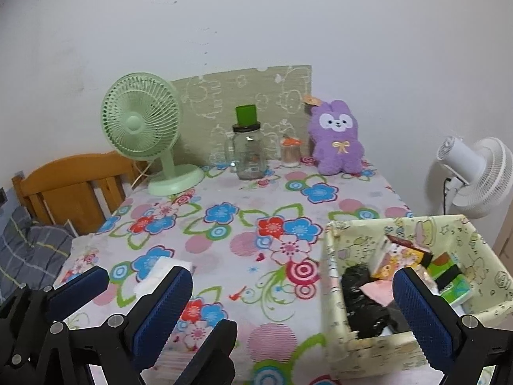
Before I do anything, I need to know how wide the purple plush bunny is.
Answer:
About 4.6 inches.
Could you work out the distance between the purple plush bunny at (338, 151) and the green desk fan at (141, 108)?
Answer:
About 19.0 inches.
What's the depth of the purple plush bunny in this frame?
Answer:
About 23.6 inches.
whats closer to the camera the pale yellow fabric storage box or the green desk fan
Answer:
The pale yellow fabric storage box.
